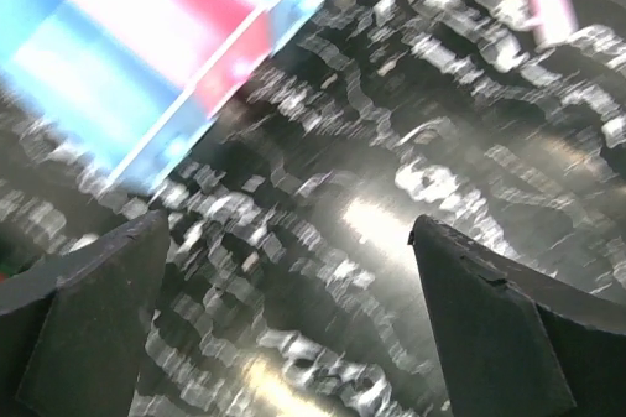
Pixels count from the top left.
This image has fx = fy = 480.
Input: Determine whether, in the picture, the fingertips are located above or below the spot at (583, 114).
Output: Below.
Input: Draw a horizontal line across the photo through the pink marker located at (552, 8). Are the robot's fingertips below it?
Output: Yes.
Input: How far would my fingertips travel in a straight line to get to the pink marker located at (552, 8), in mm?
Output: Approx. 355 mm.
